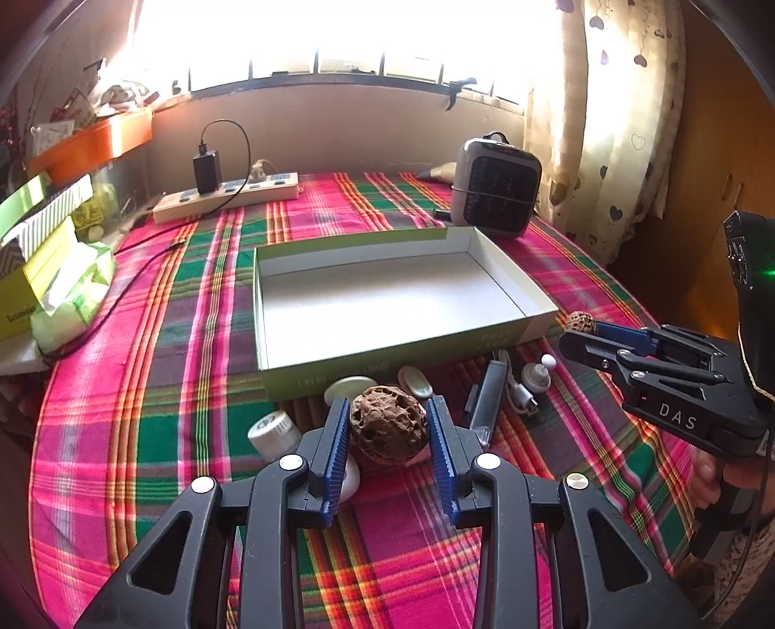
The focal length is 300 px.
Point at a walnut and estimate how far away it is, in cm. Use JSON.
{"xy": [388, 424], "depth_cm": 9.9}
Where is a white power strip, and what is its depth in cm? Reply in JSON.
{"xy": [281, 186], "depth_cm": 40.4}
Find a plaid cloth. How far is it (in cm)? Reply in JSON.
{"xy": [154, 407], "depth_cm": 16.3}
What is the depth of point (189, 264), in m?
0.281
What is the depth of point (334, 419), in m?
0.097
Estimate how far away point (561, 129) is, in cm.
40.3
